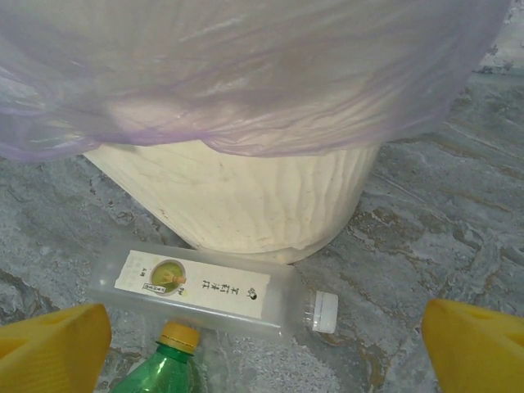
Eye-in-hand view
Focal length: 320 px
how much left or right till im lined up with the white label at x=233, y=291
Answer:
My estimate is 23 mm left.
tell me up or down in the wrist image to point at the green bottle
Answer:
Move the hand down.
left/right distance from the fingertips to the green bottle
Answer:
Looks like 71 mm left.
